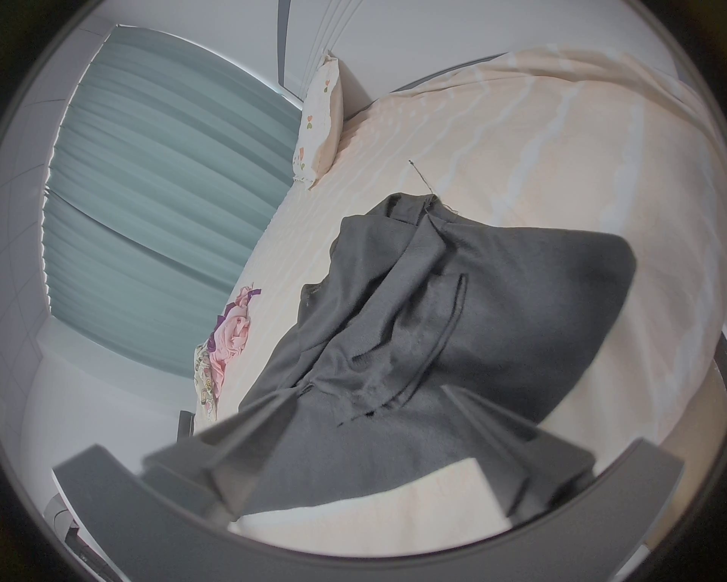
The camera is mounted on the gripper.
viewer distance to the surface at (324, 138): 48.8 centimeters
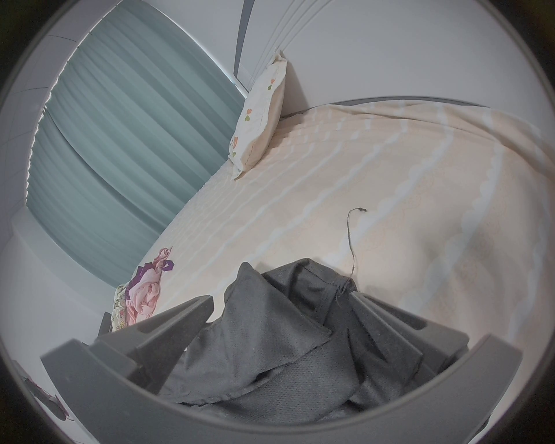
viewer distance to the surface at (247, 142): 44.2 centimeters
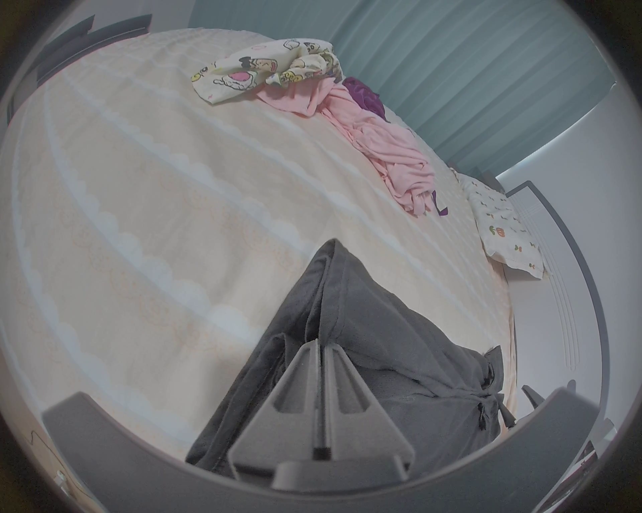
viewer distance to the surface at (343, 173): 21.1 centimeters
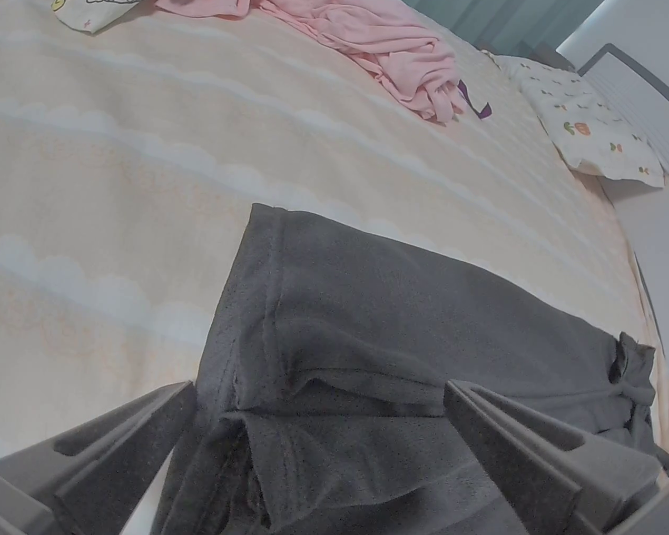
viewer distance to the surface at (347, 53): 25.5 centimeters
